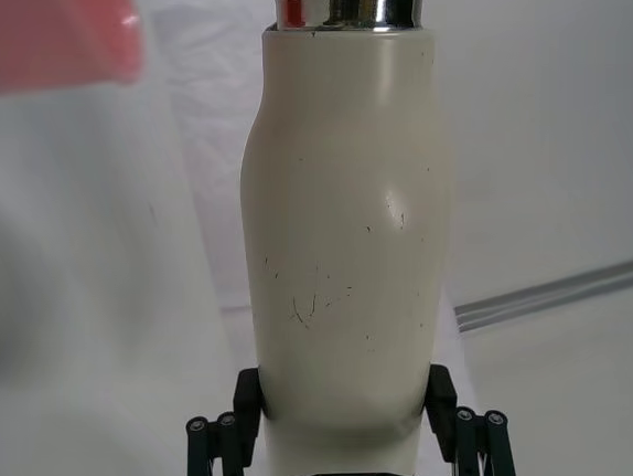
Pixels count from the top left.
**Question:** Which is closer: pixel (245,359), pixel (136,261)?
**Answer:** Of pixel (245,359) and pixel (136,261), nearest the camera position is pixel (136,261).

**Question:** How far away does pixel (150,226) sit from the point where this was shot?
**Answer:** Pixel (150,226) sits 36.7 cm from the camera.

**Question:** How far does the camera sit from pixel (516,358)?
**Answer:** The estimated depth of pixel (516,358) from the camera is 79.9 cm.

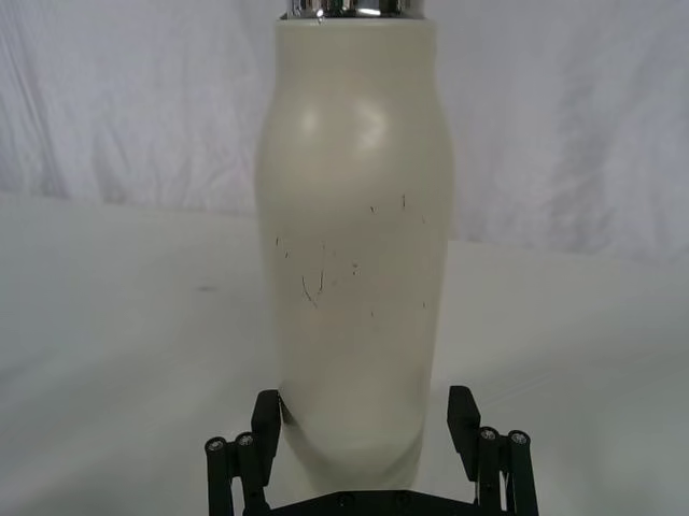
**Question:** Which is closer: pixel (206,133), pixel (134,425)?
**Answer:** Of pixel (206,133) and pixel (134,425), nearest the camera position is pixel (134,425).

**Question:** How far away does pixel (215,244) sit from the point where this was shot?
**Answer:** Pixel (215,244) sits 47.0 cm from the camera.

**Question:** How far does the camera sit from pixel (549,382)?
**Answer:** The estimated depth of pixel (549,382) from the camera is 27.4 cm.

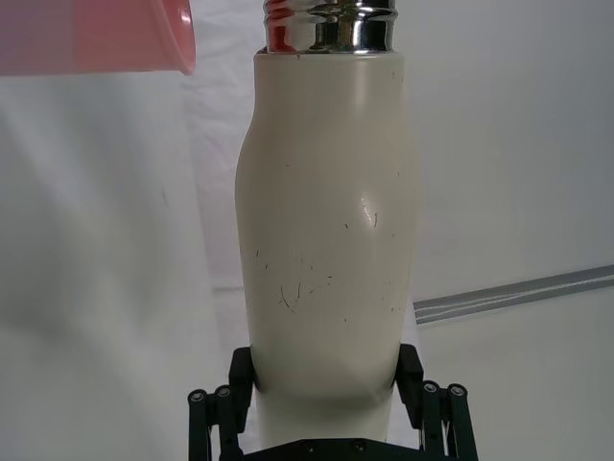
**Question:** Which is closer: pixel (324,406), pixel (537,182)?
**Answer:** Of pixel (324,406) and pixel (537,182), nearest the camera position is pixel (324,406).

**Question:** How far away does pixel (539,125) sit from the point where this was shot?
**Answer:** Pixel (539,125) sits 76.4 cm from the camera.

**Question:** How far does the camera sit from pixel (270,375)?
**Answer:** The estimated depth of pixel (270,375) from the camera is 14.7 cm.

